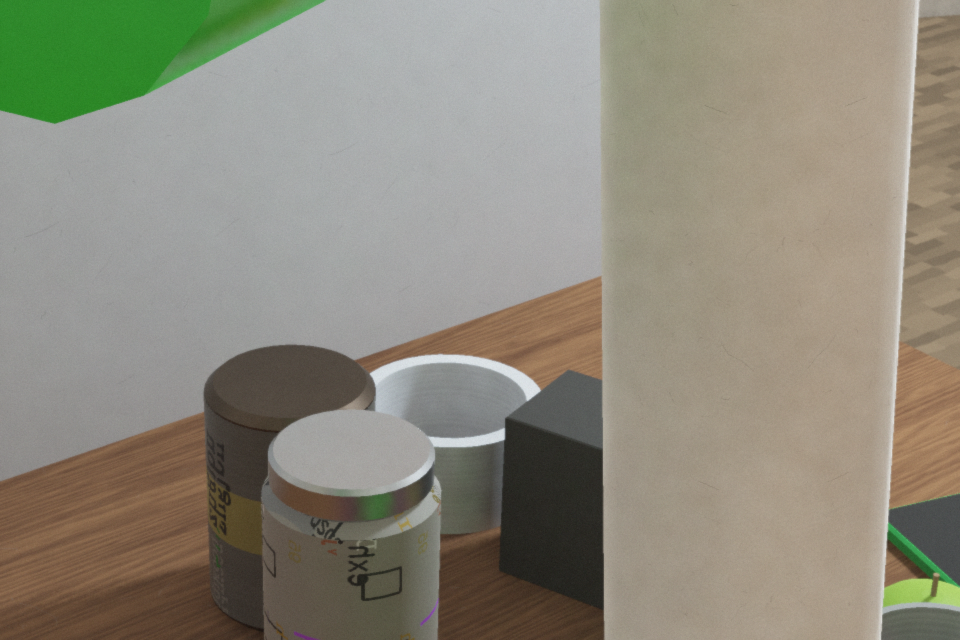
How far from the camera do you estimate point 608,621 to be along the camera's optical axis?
0.612m

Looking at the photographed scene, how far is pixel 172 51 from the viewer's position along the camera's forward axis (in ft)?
1.258

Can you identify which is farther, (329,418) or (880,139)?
(329,418)

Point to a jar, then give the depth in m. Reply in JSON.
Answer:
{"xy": [351, 530], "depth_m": 0.792}

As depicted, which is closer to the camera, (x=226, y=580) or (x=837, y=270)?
(x=837, y=270)

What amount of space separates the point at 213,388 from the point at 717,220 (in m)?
0.403

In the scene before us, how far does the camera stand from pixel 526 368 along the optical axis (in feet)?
3.732

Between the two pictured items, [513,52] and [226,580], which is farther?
[513,52]

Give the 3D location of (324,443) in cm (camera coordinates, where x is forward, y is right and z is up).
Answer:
(81.7, -6.2, -4.9)

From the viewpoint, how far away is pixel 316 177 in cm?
107.4

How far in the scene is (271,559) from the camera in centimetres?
81.6

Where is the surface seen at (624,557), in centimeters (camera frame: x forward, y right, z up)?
(58.5, 4.1, -6.7)

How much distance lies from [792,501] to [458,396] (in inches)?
19.85

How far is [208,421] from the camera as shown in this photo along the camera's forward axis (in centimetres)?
88.0

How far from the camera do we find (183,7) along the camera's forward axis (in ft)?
1.241

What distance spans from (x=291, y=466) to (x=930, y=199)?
3.091 m

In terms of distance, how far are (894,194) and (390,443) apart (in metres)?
0.328

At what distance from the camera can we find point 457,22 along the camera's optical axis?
3.597 ft
